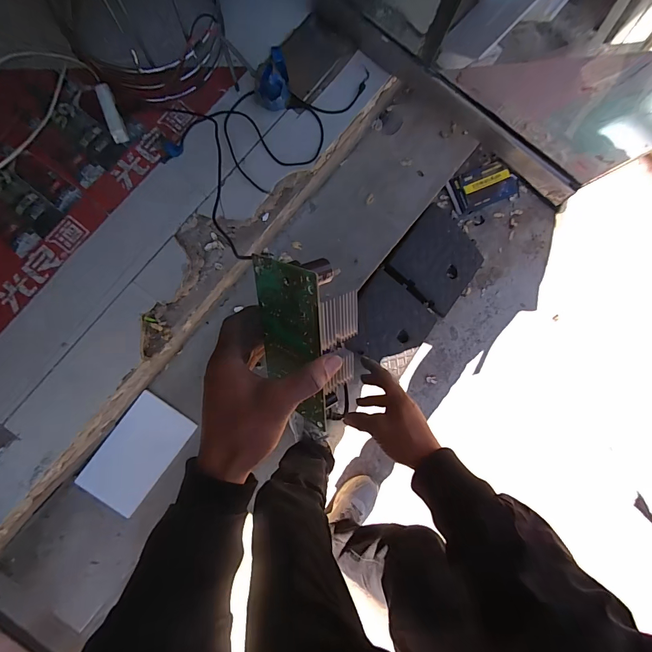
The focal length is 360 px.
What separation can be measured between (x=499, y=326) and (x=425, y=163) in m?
0.561

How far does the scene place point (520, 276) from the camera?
46.85 inches

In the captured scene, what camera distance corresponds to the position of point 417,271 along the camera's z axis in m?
1.105

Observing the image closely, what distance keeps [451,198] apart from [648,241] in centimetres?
78.4

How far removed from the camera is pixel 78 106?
82.7 centimetres

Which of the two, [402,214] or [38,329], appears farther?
[402,214]

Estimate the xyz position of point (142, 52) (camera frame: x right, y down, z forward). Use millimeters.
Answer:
(-366, -545, 722)

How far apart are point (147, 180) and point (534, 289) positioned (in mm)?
1182

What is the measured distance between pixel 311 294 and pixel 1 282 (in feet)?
2.860

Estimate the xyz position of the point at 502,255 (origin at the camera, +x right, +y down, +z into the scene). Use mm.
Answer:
(573, -228, 1180)

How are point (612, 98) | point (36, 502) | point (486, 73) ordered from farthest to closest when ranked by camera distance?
point (36, 502) → point (486, 73) → point (612, 98)

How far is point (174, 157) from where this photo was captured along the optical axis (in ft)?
2.769

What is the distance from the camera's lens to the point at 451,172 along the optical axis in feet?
3.503

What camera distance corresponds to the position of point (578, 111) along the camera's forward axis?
0.719 meters

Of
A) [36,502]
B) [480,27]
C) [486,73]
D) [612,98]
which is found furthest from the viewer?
[480,27]

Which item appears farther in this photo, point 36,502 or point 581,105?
point 36,502

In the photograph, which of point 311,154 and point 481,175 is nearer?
point 311,154

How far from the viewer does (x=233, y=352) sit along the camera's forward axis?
313 millimetres

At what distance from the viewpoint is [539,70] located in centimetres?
72.0

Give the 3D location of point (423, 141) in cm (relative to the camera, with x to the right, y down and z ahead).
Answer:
(28.3, -53.5, 105.0)

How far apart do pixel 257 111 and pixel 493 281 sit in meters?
0.855

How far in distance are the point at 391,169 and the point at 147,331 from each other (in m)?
0.795

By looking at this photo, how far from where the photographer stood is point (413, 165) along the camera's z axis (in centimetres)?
105.2
